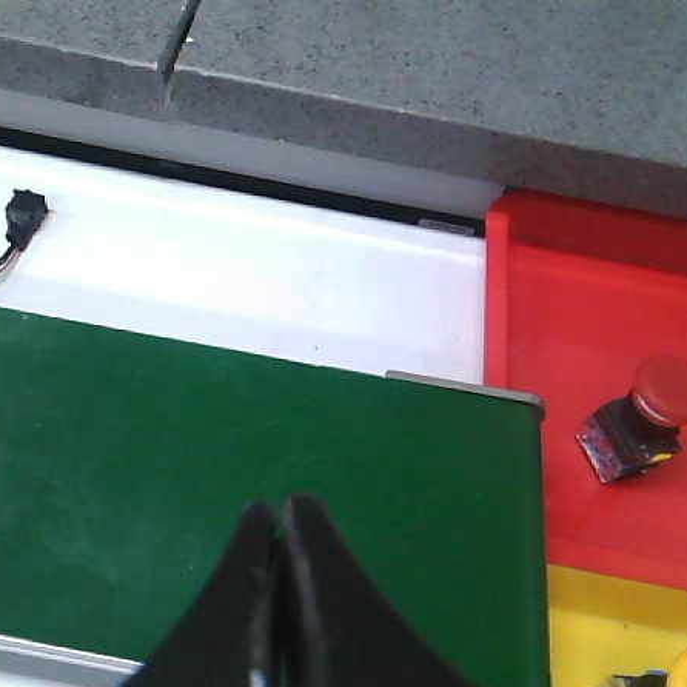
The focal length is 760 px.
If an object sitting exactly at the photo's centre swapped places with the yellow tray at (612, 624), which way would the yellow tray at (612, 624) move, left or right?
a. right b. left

b

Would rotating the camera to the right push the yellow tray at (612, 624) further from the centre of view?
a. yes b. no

b

